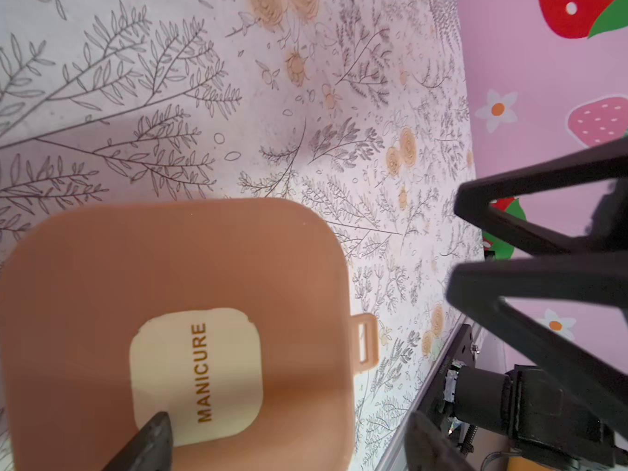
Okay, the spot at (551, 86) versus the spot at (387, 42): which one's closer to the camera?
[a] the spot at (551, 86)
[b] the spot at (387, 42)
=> [b] the spot at (387, 42)
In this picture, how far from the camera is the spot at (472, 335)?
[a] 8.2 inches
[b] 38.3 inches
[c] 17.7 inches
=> [c] 17.7 inches
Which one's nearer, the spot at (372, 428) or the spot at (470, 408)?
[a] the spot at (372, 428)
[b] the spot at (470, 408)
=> [a] the spot at (372, 428)
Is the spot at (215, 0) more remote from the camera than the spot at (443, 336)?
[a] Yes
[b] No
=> [b] No
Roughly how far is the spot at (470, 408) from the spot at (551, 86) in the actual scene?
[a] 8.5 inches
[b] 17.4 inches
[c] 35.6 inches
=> [b] 17.4 inches
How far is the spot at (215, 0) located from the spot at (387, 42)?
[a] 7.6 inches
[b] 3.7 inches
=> [a] 7.6 inches
